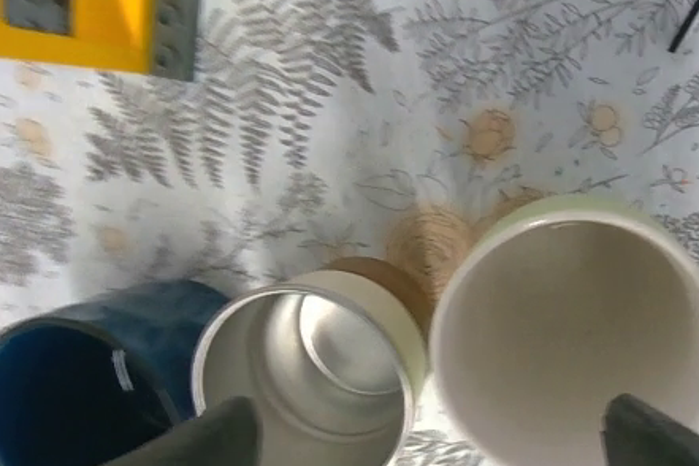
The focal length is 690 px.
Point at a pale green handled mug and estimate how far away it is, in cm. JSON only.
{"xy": [579, 311], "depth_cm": 28.6}
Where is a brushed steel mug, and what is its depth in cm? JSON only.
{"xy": [313, 346], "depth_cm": 31.7}
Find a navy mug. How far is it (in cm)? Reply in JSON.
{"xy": [84, 370], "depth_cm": 30.7}
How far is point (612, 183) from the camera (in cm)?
27.3
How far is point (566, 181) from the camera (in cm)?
27.6
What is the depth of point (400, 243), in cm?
29.7
